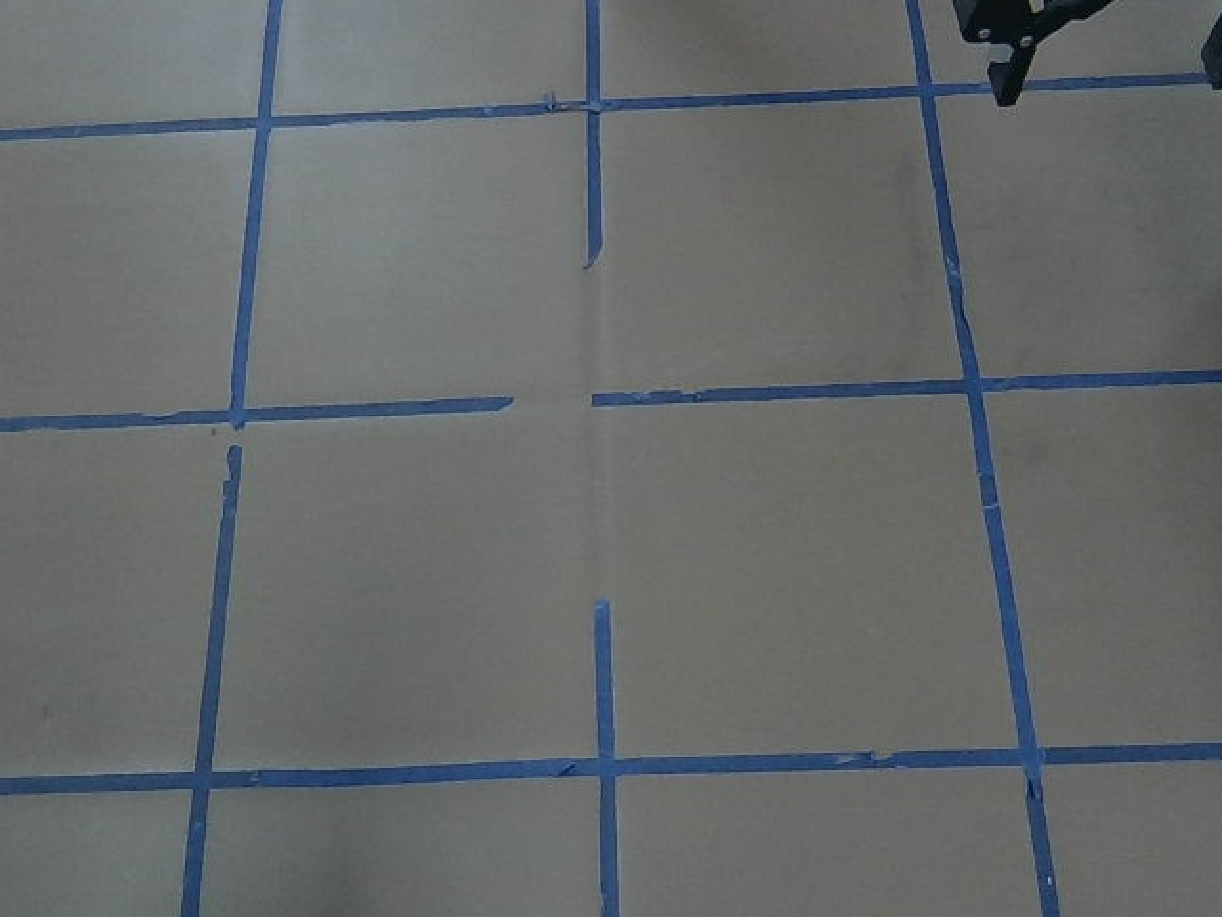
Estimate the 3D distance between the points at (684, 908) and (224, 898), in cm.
26.4
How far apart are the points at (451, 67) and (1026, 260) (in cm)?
43.8
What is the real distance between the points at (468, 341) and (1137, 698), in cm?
47.3
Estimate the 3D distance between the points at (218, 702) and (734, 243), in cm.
45.8
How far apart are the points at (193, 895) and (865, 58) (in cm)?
72.8
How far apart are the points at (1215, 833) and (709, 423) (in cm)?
37.6
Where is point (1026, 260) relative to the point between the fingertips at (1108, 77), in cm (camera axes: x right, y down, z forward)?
8.1, 3.8, 33.8
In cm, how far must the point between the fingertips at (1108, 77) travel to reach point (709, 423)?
36.3
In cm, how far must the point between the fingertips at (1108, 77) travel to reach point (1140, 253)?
37.0
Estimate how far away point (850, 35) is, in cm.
99.4
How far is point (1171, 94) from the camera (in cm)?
95.4
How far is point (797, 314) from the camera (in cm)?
90.5
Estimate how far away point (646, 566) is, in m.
0.83
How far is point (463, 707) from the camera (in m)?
0.80
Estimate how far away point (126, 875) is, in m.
0.78
